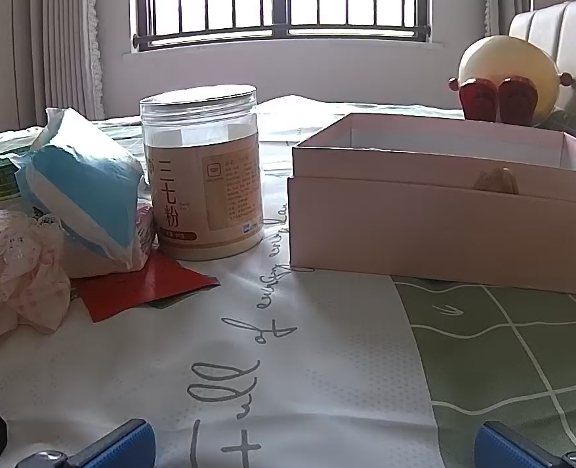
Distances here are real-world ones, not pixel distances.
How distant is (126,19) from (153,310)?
2.251 meters

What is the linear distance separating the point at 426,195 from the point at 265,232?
124mm

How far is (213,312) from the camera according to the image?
0.223m

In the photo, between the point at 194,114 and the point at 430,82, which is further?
the point at 430,82

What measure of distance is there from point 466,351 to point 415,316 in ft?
0.106

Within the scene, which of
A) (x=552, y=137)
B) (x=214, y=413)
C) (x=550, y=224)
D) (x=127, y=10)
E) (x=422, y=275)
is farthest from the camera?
(x=127, y=10)

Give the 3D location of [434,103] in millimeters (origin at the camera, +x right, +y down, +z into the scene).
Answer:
(643, -602, 2090)

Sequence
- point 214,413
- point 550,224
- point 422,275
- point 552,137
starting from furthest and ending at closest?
1. point 552,137
2. point 422,275
3. point 550,224
4. point 214,413

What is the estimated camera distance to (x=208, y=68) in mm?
2137

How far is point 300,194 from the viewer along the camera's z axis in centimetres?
25.6

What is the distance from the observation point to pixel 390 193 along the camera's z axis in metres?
0.242

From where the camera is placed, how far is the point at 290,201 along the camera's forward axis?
0.847 ft

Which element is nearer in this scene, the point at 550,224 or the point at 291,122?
the point at 550,224

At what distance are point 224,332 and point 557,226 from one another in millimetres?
171

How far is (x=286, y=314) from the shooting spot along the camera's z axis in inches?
8.61

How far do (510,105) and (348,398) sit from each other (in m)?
0.847

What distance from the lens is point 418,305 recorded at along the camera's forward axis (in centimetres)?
22.1

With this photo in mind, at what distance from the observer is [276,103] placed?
126.2 centimetres

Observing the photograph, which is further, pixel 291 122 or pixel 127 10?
pixel 127 10

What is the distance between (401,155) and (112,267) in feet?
0.522

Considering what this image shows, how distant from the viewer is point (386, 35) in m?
2.079

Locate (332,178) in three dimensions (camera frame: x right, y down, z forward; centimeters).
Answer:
(2.2, -2.8, 24.9)

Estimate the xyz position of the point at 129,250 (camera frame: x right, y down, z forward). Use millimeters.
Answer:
(-79, 7, 236)
